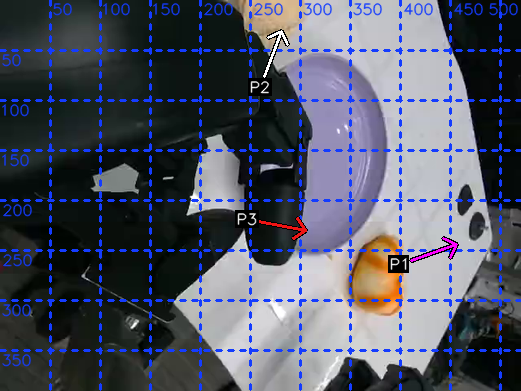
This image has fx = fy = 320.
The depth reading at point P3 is thirty-three centimetres.
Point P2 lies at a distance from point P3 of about nineteen centimetres.
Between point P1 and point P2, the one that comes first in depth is point P2.
